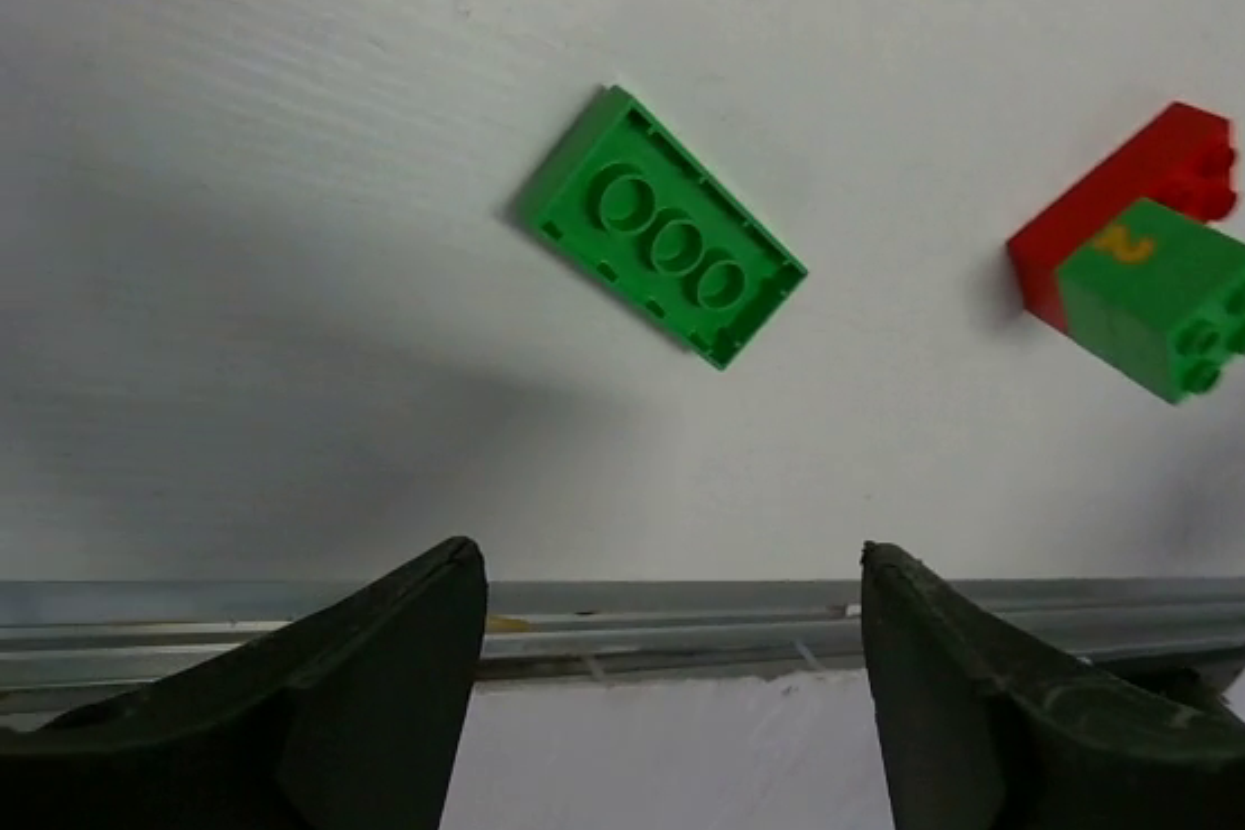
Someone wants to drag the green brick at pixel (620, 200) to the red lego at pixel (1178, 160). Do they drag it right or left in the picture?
right

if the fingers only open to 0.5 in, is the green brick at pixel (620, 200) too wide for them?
yes

